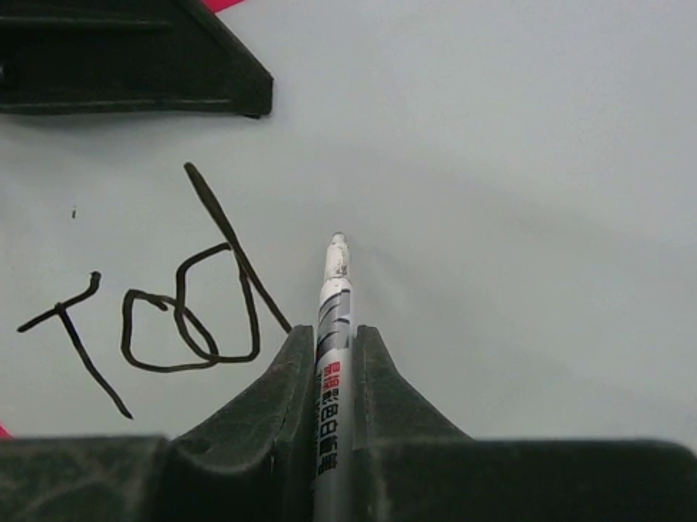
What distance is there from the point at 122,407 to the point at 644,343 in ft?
0.714

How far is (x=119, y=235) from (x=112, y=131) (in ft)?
0.117

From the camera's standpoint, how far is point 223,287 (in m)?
0.203

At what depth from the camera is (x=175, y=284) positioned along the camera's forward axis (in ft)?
0.663

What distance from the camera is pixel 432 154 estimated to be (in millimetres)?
187

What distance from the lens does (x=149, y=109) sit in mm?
167

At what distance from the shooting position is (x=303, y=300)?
0.208m

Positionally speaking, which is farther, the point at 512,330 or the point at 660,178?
the point at 512,330

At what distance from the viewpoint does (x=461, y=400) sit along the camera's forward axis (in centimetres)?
24.1

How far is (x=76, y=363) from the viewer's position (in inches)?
8.54

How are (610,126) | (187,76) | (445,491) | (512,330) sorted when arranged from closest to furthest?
(445,491) → (187,76) → (610,126) → (512,330)

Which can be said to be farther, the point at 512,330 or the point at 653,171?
the point at 512,330

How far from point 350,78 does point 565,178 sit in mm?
82

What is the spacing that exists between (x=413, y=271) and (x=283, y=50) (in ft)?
0.290

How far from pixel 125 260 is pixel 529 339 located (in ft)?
0.517

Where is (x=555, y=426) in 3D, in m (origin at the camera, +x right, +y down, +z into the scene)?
(0.095, 0.076, 0.253)

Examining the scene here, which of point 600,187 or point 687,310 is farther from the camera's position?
point 687,310

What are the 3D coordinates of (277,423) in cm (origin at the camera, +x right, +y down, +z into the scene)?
(-1.1, 2.5, 8.7)

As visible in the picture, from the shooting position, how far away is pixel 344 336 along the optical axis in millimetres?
136

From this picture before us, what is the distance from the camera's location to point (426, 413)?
0.091 meters

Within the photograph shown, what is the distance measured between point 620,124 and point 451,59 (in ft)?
0.205

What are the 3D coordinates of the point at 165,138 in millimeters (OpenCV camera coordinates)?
(-58, -39, 179)

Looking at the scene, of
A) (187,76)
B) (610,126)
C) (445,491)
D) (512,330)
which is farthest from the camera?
(512,330)
